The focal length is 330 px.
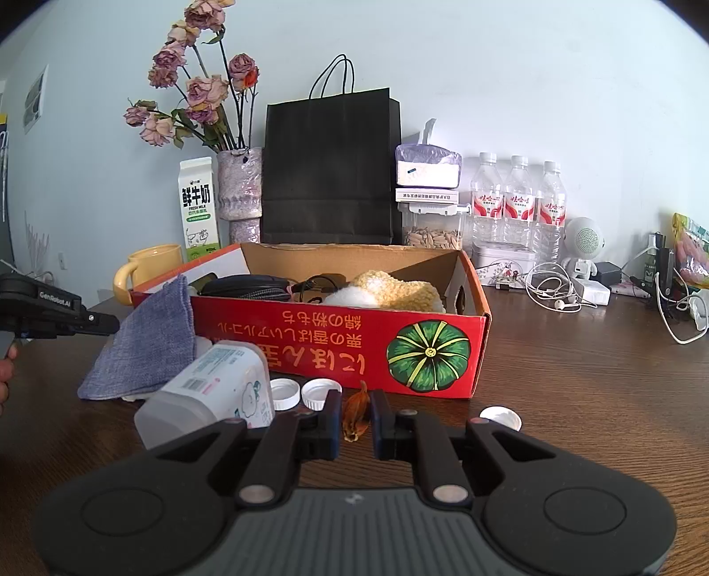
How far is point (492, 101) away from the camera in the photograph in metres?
0.489

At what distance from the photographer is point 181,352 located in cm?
23.4

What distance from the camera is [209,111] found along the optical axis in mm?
471

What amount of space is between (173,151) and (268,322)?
0.803 meters

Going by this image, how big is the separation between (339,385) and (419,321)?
79 mm

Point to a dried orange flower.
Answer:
[356,416]

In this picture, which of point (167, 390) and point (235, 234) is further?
point (235, 234)

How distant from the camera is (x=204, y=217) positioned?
1.950 feet

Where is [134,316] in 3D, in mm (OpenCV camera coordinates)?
(-211, -3, 264)

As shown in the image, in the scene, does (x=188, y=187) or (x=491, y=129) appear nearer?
(x=491, y=129)

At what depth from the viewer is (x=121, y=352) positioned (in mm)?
246

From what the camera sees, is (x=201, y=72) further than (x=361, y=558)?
Yes

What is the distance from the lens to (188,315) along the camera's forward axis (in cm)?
24.0

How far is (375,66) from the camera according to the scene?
1.705 ft

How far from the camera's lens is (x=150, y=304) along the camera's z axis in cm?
25.7

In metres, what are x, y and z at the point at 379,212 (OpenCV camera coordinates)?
(0.039, -0.180, 0.536)

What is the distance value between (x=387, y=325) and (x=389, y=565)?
19.0 centimetres

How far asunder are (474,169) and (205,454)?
2.098 feet
